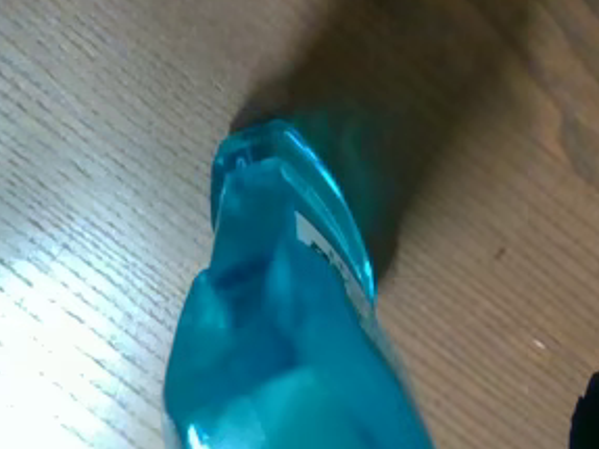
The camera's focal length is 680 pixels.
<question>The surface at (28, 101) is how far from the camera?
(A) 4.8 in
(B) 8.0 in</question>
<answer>(B)</answer>
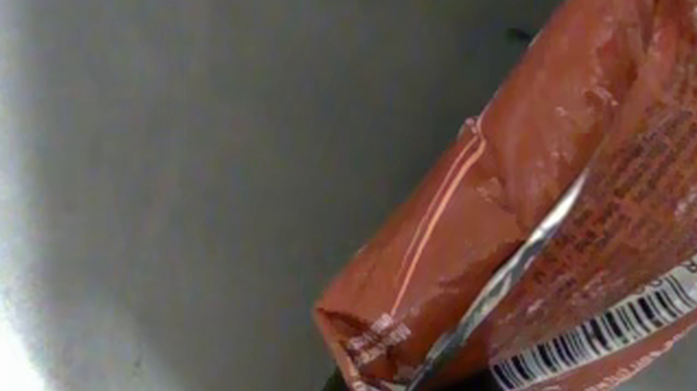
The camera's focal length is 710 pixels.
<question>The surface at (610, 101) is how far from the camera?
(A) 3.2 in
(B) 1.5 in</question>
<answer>(A)</answer>
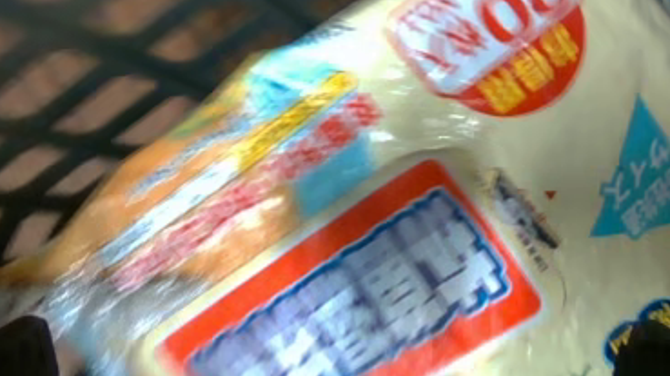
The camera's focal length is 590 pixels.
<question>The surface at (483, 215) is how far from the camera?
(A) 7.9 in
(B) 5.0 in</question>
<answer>(B)</answer>
